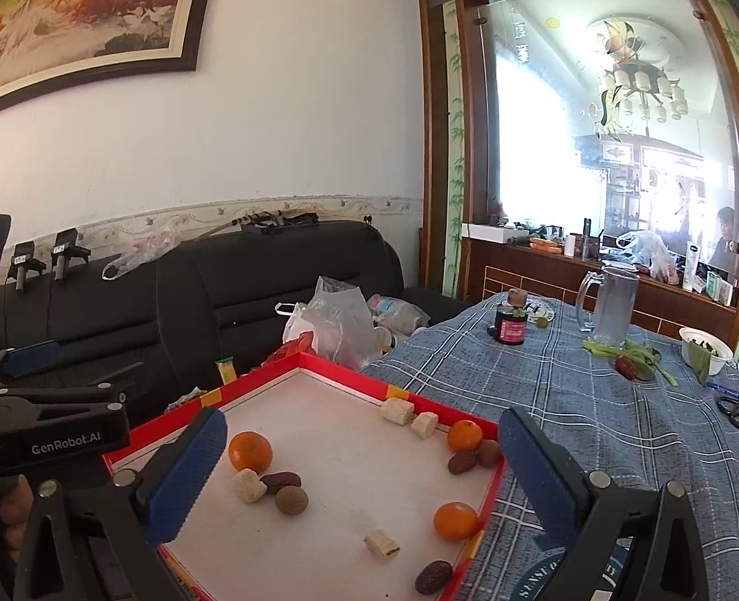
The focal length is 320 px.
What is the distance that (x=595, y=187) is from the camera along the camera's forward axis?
1.004 metres

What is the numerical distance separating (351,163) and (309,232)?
50.0cm

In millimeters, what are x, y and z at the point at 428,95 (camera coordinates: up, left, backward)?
(1039, -302, -1369)

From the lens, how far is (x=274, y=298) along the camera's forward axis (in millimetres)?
1094

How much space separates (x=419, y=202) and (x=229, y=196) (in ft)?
3.575

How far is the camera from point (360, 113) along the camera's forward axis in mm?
1453

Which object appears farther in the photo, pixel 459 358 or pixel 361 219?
pixel 361 219

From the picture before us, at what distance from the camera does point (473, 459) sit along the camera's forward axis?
9.57 inches

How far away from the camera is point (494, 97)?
1.277 meters

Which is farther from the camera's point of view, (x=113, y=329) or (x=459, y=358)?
(x=113, y=329)

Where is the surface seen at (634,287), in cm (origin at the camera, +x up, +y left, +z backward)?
(3.2, -46.7, -42.4)

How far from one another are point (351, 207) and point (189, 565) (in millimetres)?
1563

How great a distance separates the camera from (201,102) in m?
0.975

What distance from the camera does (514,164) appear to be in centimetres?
132.9

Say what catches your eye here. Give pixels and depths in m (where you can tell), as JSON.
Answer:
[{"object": "red-rimmed tray", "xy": [490, 488]}, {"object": "white bowl", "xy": [705, 348]}, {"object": "dark jar", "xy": [511, 327], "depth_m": 0.500}, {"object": "glass pitcher", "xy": [608, 305]}]

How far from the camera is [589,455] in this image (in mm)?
247

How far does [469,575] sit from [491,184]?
5.084ft

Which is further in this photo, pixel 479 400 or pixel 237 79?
pixel 237 79
